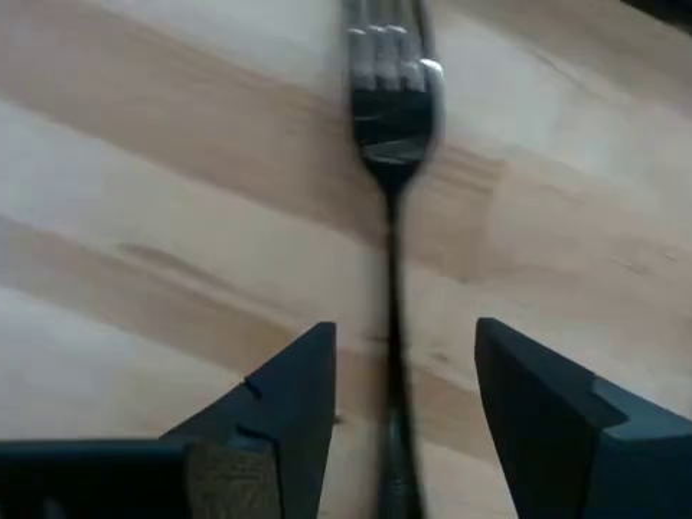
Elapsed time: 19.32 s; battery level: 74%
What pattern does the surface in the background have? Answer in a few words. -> Light and darker wood-grain strips
What's the camera depth reading for the spot at pixel <506, 277> in centimeters? Digits only. -> 13.6
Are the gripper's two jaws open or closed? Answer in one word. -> Open
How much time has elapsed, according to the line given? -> The elapsed time is 19.32 s.
Of the two, the slim black metal fork at pixel <387, 173> and the spot at pixel <310, 498>, which one is farther back? -> slim black metal fork at pixel <387, 173>
Please tell me the depth of the spot at pixel <565, 315> as seen from the camera. (Unit: centimeters) Digits only. -> 13.7
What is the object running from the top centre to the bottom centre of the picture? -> It is a dark, shiny fork.
